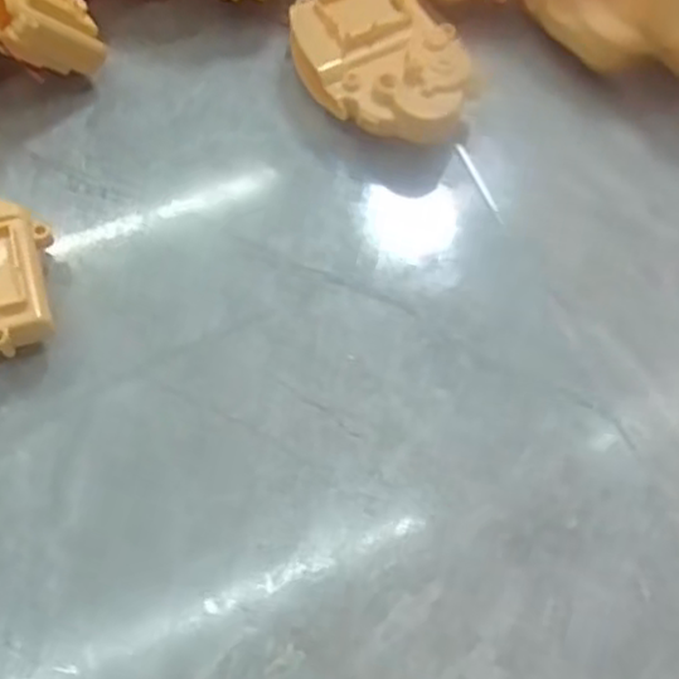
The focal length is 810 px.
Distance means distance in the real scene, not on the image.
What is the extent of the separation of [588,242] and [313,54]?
165 millimetres

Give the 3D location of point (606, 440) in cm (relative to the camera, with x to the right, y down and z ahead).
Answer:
(12.0, 4.6, 36.5)

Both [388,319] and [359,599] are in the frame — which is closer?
[359,599]

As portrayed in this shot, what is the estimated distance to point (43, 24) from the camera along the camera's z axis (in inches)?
14.98

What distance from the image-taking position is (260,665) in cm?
32.0

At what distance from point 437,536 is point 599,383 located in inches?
4.14

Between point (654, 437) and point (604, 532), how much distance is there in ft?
0.168

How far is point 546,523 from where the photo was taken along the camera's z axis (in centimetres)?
34.8

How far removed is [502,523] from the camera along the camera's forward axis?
1.138 feet

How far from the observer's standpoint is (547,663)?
1.065ft

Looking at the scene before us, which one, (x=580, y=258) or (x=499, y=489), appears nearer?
(x=499, y=489)

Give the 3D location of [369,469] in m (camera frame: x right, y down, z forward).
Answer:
(0.013, 0.057, 0.354)

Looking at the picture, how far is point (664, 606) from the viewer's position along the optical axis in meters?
0.336

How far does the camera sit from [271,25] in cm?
45.4

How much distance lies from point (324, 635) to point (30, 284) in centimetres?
19.5

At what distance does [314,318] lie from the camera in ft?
1.263

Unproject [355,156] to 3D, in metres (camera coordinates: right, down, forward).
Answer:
(0.008, -0.093, 0.424)

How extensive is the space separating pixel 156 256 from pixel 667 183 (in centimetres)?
25.9

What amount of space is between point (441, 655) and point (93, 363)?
198mm

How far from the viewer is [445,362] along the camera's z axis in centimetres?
37.5
